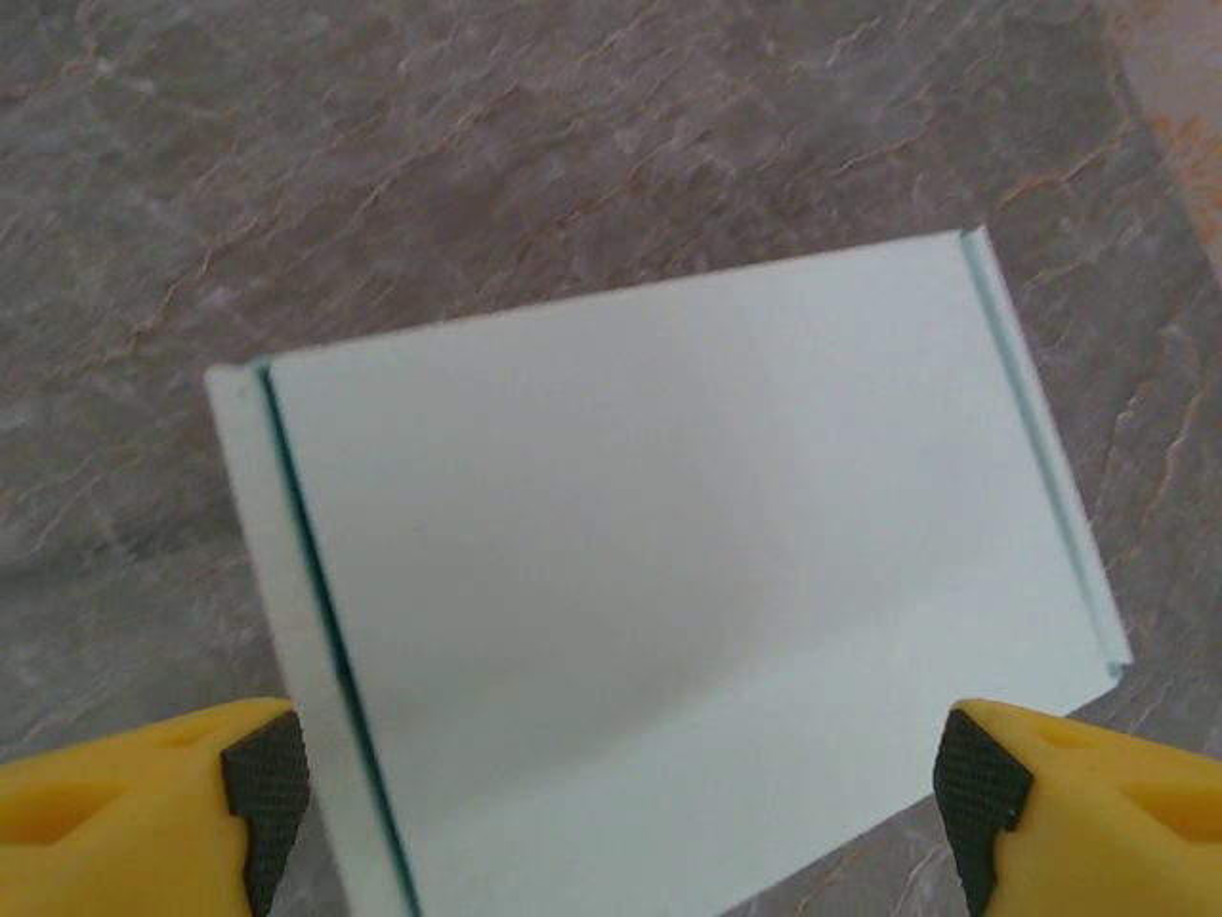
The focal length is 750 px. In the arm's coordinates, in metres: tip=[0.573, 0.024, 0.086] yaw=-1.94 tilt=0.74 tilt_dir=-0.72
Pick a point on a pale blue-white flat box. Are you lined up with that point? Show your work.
Pale blue-white flat box: pixel (669, 575)
Going straight down, the gripper lands at: (578, 714)
Gap right in the picture: about 0.015 m
Gap up in the picture: about 0.021 m
Picture right, in the arm's axes = (cos(yaw), sin(yaw)) = (cos(-1.94), sin(-1.94)) = (-0.361, -0.933)
Picture up, in the arm's axes = (-sin(yaw), cos(yaw)) = (0.933, -0.361)
Move = gap right * picture right + gap up * picture up = 0.015 * (-0.361, -0.933) + 0.021 * (0.933, -0.361) = (0.014, -0.022) m
Goal = tip + move = (0.573, 0.024) + (0.014, -0.022) = (0.587, 0.002) m
Length of the move = sqrt(0.014^2 + (-0.022)^2) = 0.026 m
Lined up (within 0.02 m)? 0.026 >= 0.02, so no
